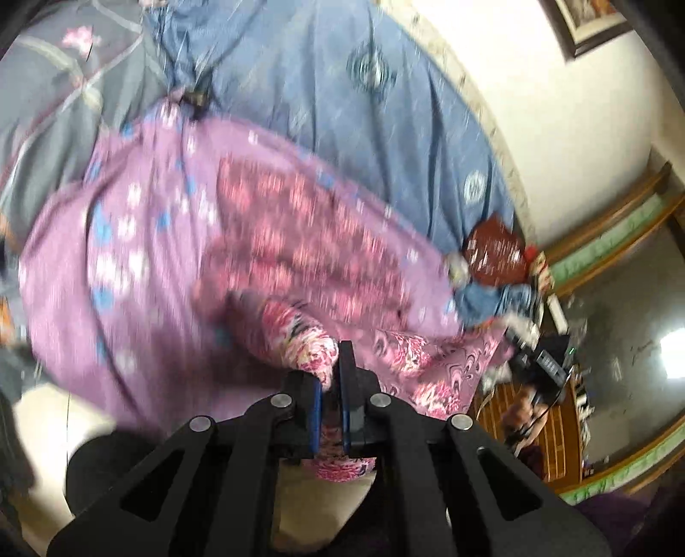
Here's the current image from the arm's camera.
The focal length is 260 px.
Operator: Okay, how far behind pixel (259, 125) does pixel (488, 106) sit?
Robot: Looks like 287 millimeters.
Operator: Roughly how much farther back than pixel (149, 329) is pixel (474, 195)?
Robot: 625 millimeters farther.
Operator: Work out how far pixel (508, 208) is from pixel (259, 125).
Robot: Best guess: 1024 millimeters.
